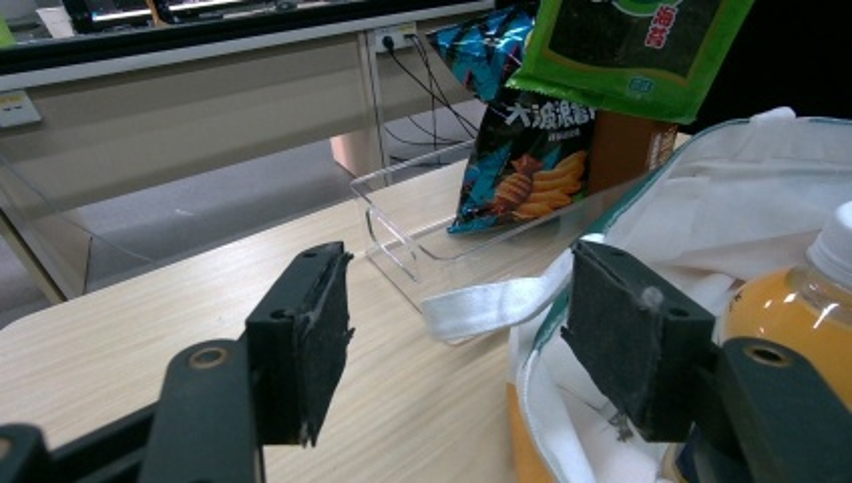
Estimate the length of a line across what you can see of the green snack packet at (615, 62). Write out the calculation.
Actual size ≈ 11.8 cm
Edge pixels: (525, 62), (722, 62)
Size in the image = 722 - 525 = 197 px
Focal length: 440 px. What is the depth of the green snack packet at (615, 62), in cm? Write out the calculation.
Distance = focal length * actual size / size in the image = 440 * 11.8 / 197 = 26.4 cm
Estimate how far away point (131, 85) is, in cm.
123.0
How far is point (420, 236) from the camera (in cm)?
44.6
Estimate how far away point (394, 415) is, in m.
0.28
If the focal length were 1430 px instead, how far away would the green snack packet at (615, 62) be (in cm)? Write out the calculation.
Distance = focal length * actual size / size in the image = 1430 * 11.8 / 197 = 85.7 cm
